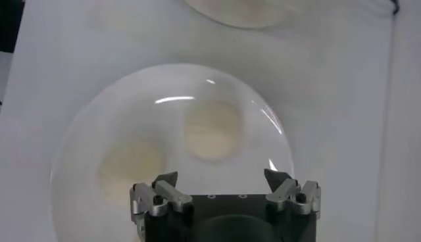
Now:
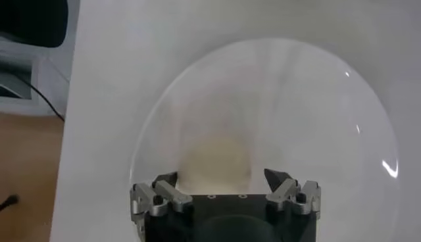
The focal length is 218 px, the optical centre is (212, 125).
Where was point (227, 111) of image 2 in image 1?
[147, 122]
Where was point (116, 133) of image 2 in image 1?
[47, 137]
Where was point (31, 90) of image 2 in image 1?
out of view
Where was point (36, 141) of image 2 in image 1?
out of view
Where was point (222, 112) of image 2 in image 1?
[143, 123]
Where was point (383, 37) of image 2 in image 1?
[288, 67]
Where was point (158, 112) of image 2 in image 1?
[81, 121]
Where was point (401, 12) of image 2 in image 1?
[302, 48]
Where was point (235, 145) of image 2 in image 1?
[154, 151]
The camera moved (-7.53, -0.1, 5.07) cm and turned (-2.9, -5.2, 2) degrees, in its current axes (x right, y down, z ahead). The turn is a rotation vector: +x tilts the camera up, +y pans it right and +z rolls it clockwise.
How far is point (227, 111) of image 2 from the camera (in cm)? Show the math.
Same point in image 1: (147, 122)
Lens distortion: small
Corrected for the turn = (147, 122) rotated by (2.9, 5.2, -2) degrees = (168, 113)
Disparity in x = 168 - 227 = -59 px
Pixels from centre = 168 - 212 = -44 px
Depth = (focal length * move right - pixels from centre * move ahead) / disparity = (218 * (-7.53) - (-44) * 5.07) / (-59) = (-1641.54 - (-223.08)) / (-59) = -1418.46 / (-59) = 24.0 cm
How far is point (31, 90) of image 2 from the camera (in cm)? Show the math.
Same point in image 1: out of view, so can't triangulate
Depth by eye ~ 66.8 cm
